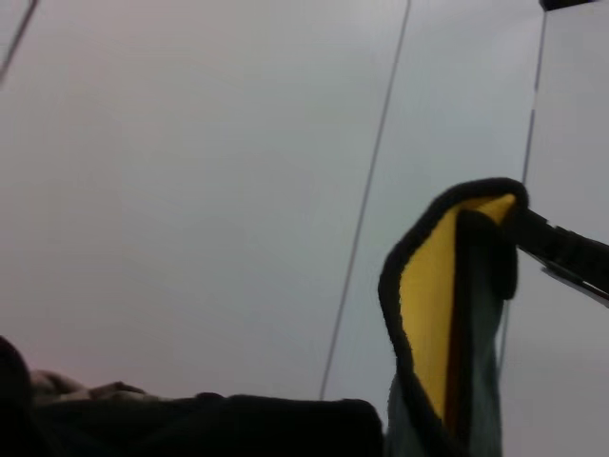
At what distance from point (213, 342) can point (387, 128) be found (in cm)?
33.4

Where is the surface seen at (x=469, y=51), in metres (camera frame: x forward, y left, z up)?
(0.831, -0.244, 0.255)

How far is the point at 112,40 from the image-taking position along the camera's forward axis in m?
0.434

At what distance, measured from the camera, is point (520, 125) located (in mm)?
944

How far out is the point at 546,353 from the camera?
2.710ft

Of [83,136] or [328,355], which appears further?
[328,355]

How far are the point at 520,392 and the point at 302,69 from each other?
0.557 meters

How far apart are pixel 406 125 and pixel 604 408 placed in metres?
0.455

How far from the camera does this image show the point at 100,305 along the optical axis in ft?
1.379

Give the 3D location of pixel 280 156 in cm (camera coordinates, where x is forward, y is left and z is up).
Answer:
(54.8, 1.7, 7.1)

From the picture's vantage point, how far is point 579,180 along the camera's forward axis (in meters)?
0.880

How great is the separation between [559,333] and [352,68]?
1.597ft

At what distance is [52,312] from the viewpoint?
399 millimetres

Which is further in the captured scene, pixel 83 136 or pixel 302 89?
pixel 302 89

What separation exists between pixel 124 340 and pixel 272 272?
0.504 ft

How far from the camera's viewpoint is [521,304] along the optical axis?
34.09 inches

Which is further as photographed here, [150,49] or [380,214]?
[380,214]

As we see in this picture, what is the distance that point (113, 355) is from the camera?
425mm

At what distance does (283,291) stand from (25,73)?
0.279 meters

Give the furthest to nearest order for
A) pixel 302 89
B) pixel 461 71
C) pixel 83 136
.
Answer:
pixel 461 71 > pixel 302 89 > pixel 83 136

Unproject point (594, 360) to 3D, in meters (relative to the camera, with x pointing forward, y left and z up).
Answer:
(0.791, -0.400, -0.175)

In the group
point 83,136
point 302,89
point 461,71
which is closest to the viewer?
point 83,136

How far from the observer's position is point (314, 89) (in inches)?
23.09
